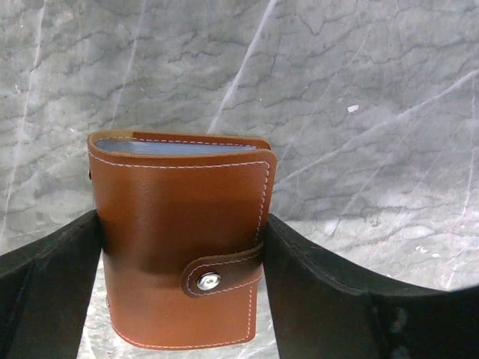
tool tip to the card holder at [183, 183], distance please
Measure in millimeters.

I'd put it at 36 mm.

